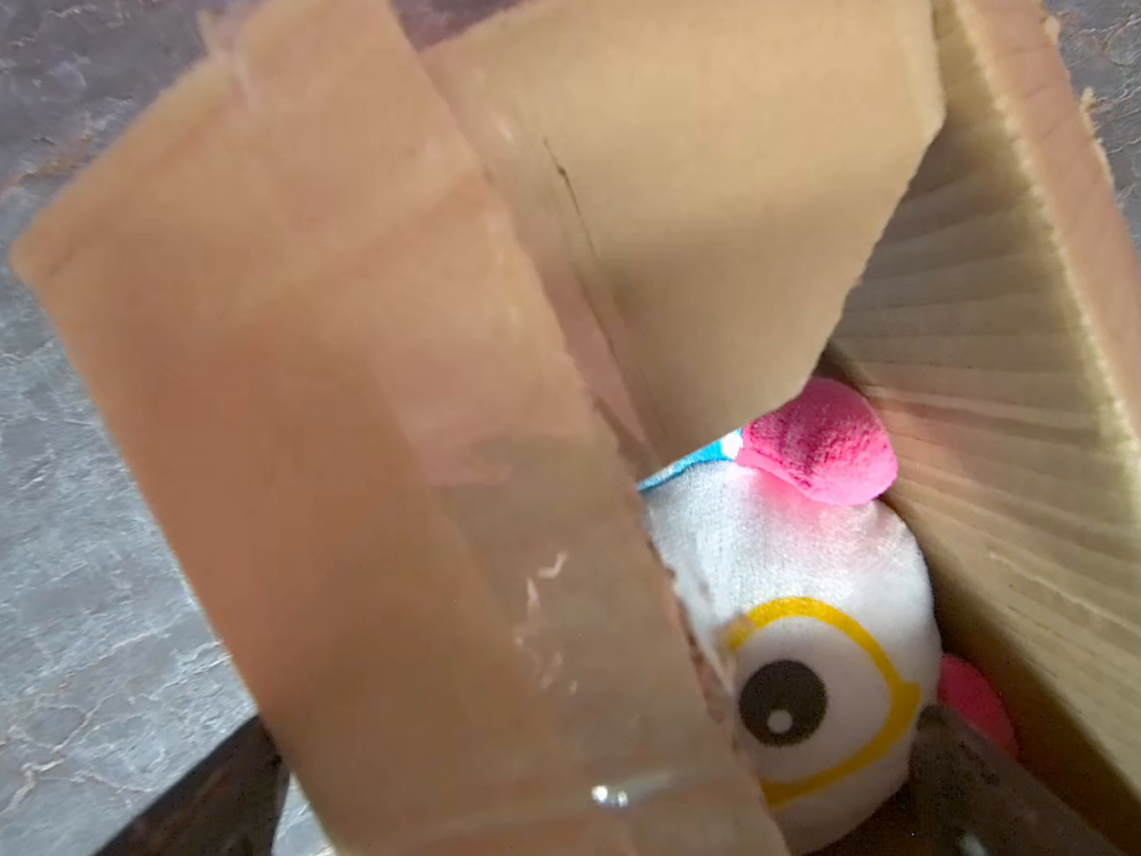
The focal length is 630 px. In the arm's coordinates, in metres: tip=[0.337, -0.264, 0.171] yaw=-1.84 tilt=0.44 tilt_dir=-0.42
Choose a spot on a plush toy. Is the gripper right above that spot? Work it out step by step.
Plush toy: at (802, 582)
Going straight down, the gripper lands at: (564, 505)
Error right in the image: about 0.056 m
Error up in the image: about 0.004 m
Image right, in the arm's axes = (cos(yaw), sin(yaw)) = (cos(-1.84), sin(-1.84)) = (-0.266, -0.964)
Image up, in the arm's axes = (-sin(yaw), cos(yaw)) = (0.964, -0.266)
Move = error right * image right + error up * image up = 0.056 * (-0.266, -0.964) + 0.004 * (0.964, -0.266) = (-0.011, -0.055) m
New position = tip + move = (0.337, -0.264) + (-0.011, -0.055) = (0.326, -0.319) m
Length of the move = sqrt((-0.011)^2 + (-0.055)^2) = 0.056 m
Lined up (within 0.02 m)? 0.056 >= 0.02, so no
